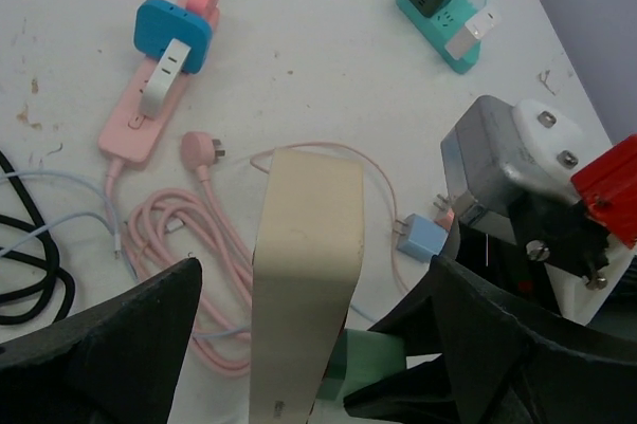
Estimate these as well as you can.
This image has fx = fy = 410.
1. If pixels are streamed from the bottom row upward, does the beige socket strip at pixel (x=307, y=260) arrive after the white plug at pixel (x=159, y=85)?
No.
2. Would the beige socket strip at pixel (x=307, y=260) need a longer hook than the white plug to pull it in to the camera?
No.
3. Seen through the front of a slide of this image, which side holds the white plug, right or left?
Left.
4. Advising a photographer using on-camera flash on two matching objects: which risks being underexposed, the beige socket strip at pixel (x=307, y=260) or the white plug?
The white plug.
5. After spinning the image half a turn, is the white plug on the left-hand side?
No.
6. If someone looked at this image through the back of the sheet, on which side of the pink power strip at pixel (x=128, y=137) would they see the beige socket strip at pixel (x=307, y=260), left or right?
Left.
